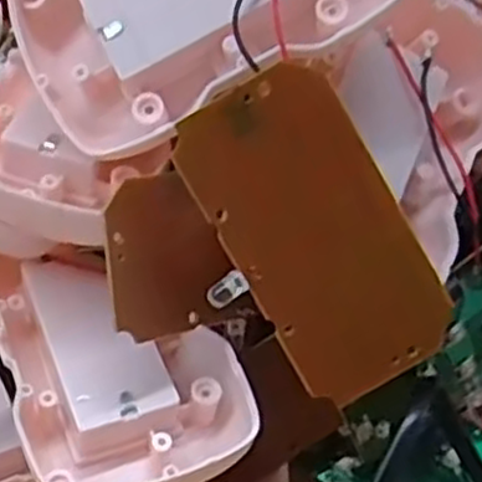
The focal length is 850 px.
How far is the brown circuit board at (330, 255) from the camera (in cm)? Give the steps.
Opposite edges: (232, 89), (400, 375)
Actual span ~ 7.4 cm
Apparent span = sqrt((400 - 232)**2 + (375 - 89)**2) = 332 px
Depth = focal length * actual span / apparent span = 850 * 7.4 / 332 = 18.9 cm
